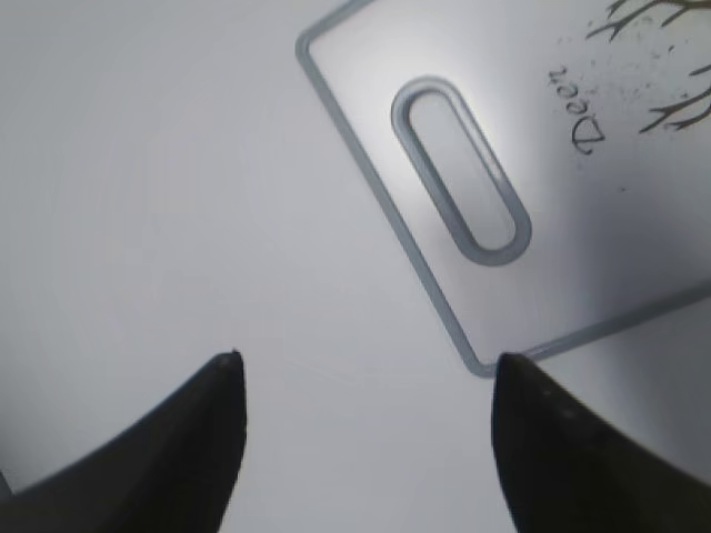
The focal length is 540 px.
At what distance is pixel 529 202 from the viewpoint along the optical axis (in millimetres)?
286

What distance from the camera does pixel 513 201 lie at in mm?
287

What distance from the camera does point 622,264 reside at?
27.9 centimetres

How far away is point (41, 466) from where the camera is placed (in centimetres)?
42.4

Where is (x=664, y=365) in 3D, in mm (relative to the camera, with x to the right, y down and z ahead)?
(159, 60, 285)

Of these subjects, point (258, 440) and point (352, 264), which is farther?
point (258, 440)

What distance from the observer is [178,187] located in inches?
13.65

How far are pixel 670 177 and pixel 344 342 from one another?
0.20 m

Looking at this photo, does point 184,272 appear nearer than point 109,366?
Yes

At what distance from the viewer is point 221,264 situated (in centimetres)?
34.8

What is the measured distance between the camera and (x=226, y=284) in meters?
0.35

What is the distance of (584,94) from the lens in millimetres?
269

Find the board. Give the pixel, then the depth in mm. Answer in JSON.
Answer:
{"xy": [622, 211], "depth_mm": 274}

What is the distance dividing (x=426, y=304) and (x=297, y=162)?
0.369 ft

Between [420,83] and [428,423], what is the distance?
19.6cm

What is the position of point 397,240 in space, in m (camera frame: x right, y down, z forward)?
(0.022, -0.006, 0.312)

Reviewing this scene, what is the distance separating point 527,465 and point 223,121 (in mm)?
282

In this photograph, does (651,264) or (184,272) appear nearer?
(651,264)
